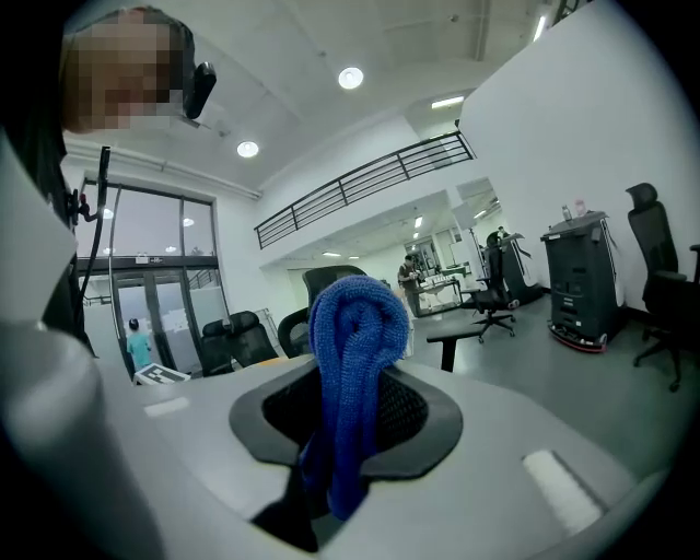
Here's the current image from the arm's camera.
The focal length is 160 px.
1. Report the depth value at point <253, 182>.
It's about 4.426 m away.
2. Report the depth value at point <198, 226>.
It's about 3.325 m away.
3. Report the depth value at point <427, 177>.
It's about 2.953 m away.
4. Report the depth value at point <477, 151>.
It's about 2.397 m away.
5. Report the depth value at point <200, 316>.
It's about 2.962 m away.
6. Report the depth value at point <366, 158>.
It's about 3.483 m away.
